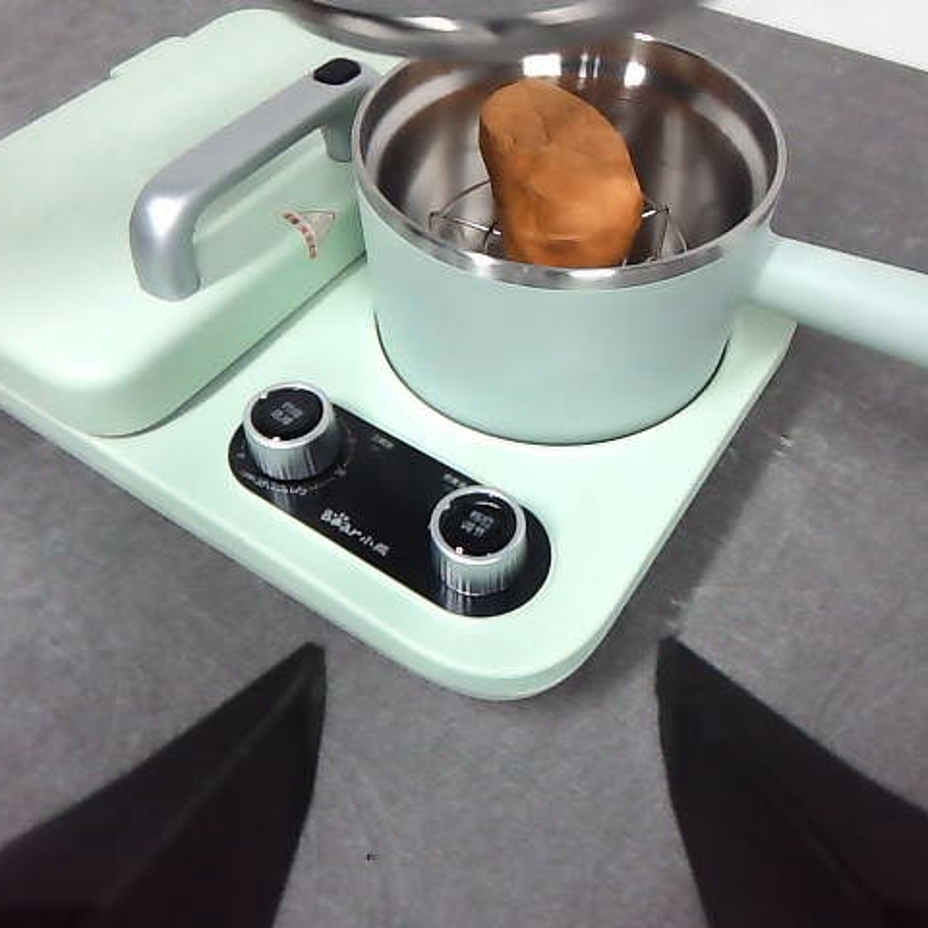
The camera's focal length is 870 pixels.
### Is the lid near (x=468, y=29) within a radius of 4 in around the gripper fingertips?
no

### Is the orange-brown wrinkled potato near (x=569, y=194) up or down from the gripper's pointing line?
The gripper should go up.

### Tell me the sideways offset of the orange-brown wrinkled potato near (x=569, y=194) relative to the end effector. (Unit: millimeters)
I'd say 29 mm right.

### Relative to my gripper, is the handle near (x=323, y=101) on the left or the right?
Pretty sure it's left.

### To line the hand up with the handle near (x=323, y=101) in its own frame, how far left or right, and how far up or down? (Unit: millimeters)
Go 67 mm left and 80 mm up.

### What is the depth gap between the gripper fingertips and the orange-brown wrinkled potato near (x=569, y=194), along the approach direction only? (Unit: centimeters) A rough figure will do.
About 22 cm.

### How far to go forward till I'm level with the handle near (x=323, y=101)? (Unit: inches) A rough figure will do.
Approx. 11 in.

